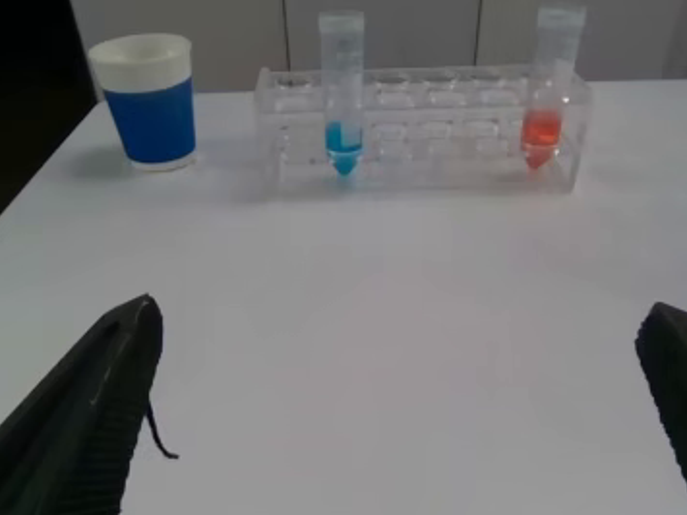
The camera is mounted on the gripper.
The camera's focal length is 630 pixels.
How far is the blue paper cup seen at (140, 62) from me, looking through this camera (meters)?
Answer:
0.455 m.
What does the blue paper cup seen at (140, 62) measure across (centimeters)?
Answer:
6.3 cm.
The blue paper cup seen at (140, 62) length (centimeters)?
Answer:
10.7 cm.
